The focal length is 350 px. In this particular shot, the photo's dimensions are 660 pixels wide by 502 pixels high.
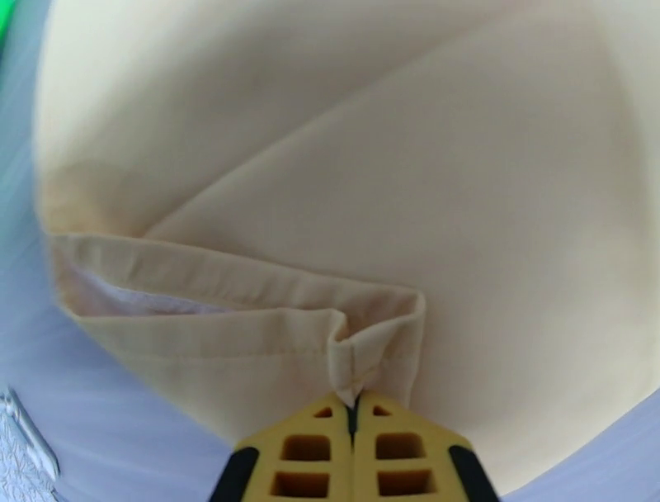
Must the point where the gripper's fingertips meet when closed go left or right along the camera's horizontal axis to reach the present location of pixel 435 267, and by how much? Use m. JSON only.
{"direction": "right", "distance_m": 0.024}

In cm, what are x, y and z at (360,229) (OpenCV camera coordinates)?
(0.6, -0.4, 10.1)

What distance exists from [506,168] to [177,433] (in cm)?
16.6

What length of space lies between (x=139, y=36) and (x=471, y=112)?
145mm

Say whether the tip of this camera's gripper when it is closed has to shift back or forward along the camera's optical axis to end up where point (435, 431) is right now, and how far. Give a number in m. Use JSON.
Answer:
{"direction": "back", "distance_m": 0.024}

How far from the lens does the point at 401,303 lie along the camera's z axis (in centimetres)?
9.8

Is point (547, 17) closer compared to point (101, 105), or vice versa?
point (547, 17)

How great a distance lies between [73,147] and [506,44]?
0.193m

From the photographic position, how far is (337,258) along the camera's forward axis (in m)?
0.103

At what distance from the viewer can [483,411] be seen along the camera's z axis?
0.097 metres

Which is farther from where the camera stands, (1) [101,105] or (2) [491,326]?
(1) [101,105]

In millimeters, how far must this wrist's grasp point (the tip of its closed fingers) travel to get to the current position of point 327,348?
21

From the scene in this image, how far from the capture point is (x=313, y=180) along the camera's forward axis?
10.3cm

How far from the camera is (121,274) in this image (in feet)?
0.371

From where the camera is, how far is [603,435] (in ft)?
0.287

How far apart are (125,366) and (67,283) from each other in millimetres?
52

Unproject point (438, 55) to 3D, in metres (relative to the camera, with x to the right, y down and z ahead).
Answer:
(0.030, -0.058, 0.092)

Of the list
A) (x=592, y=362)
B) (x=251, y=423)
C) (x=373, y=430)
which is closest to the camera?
(x=373, y=430)

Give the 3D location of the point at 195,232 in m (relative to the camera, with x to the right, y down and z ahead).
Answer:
(-0.050, -0.004, 0.112)

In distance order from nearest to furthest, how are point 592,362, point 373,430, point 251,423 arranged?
1. point 373,430
2. point 592,362
3. point 251,423

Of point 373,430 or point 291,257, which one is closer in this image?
point 373,430

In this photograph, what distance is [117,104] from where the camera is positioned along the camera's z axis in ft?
0.388

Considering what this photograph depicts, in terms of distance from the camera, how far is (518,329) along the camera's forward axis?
0.093m

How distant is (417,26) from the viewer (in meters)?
0.092

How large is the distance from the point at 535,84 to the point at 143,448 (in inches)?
9.17

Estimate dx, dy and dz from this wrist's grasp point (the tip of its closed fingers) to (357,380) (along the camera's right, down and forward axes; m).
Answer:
(0.002, -0.010, 0.002)

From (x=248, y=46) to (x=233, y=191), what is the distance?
0.172 feet
